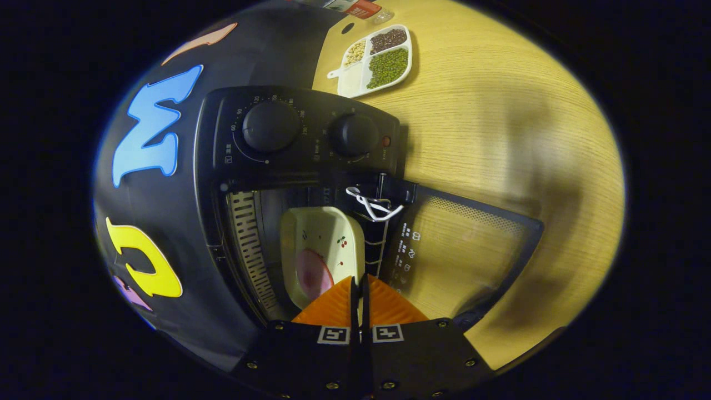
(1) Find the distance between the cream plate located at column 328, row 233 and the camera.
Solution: 6 inches
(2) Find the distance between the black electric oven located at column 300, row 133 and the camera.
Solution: 4 inches
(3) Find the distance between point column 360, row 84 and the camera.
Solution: 8 inches
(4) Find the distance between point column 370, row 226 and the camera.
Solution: 6 inches
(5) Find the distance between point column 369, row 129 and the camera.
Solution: 5 inches
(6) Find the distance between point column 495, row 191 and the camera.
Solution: 4 inches
